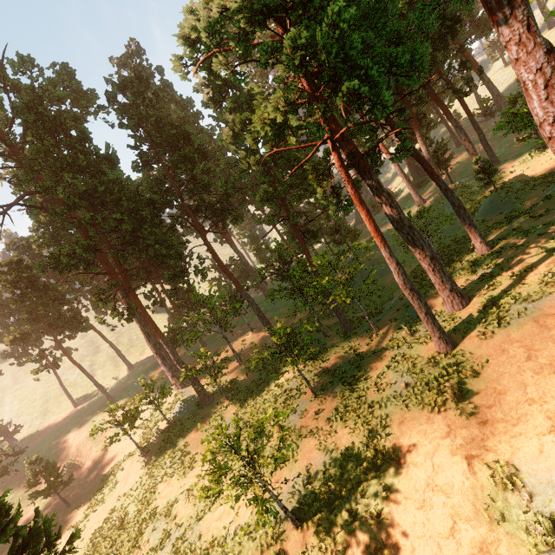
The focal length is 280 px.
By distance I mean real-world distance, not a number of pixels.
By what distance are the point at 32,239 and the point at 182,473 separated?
118ft

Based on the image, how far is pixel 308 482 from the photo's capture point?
1240cm

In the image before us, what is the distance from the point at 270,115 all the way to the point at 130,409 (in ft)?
86.3

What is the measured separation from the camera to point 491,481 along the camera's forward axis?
8453 mm

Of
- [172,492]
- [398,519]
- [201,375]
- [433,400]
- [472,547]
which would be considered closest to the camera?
[472,547]

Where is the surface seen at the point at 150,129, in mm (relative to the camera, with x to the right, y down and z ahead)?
(-11839, -13778, 25859)

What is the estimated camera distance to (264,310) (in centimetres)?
4322

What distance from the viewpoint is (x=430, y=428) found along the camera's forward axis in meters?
10.9

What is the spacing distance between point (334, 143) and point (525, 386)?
12.1m

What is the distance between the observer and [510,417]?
9.69 metres

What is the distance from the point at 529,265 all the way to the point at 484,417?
8.74 m

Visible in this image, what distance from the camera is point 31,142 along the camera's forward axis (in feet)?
74.2

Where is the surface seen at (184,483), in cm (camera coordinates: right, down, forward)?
(-591, 1305, 1758)

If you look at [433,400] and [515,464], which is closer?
[515,464]

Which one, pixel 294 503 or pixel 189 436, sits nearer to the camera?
pixel 294 503

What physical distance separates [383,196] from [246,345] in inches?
1018

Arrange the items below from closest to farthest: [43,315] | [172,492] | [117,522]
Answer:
[172,492]
[117,522]
[43,315]

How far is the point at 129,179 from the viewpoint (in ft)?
92.9

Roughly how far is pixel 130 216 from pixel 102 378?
4807 centimetres

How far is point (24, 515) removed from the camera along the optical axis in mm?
30562

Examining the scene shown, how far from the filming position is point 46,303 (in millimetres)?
36188

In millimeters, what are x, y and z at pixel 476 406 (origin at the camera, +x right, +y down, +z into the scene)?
(7671, 4963, 10695)
